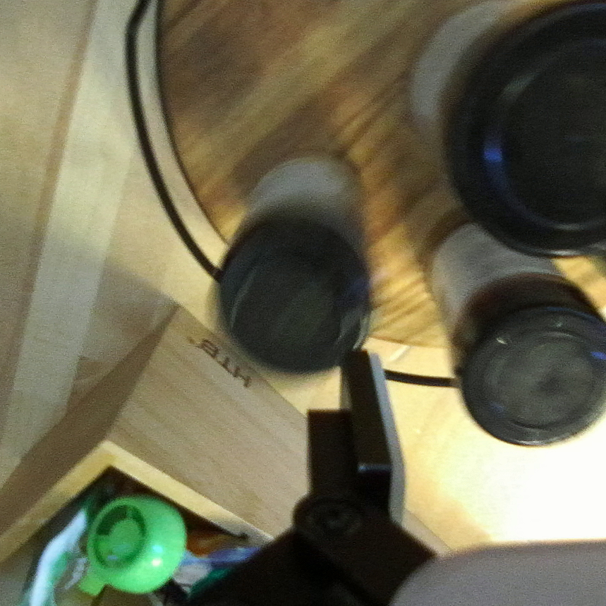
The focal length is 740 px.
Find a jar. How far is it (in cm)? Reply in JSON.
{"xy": [537, 348], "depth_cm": 19.6}
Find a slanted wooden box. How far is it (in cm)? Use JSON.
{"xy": [184, 427], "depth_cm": 27.8}
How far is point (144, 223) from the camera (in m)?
0.33
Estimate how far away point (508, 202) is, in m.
0.16
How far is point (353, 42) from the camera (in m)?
0.27
